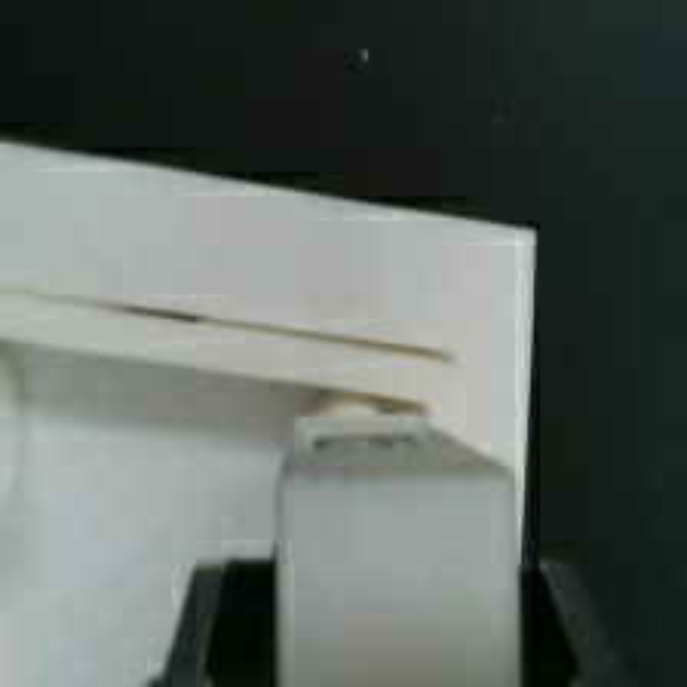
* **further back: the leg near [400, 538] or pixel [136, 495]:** pixel [136, 495]
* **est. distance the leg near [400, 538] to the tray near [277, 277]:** 0.068 m
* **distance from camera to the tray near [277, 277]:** 0.124 m
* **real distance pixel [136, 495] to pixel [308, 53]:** 0.093 m
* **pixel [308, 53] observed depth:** 0.151 m
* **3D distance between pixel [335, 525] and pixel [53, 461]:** 0.119 m
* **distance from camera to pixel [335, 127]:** 0.152 m
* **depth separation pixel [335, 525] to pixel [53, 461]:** 0.082 m
